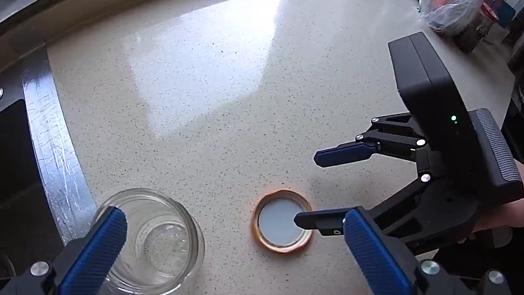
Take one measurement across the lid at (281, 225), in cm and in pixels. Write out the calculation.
Physical size ≈ 5.6 cm
Endpoints: (278, 190), (284, 254)
Size in pixels = sqrt((284 - 278)^2 + (254 - 190)^2) = 64 px
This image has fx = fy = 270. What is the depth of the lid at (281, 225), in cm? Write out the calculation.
Distance from the camera = focal length * physical size / size in pixels = 270 * 5.6 / 64 = 23.6 cm
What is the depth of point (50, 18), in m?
0.250
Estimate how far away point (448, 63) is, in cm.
36.1
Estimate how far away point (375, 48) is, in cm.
34.0
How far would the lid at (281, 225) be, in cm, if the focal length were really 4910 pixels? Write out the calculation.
Distance from the camera = focal length * physical size / size in pixels = 4910 * 5.6 / 64 = 429.6 cm
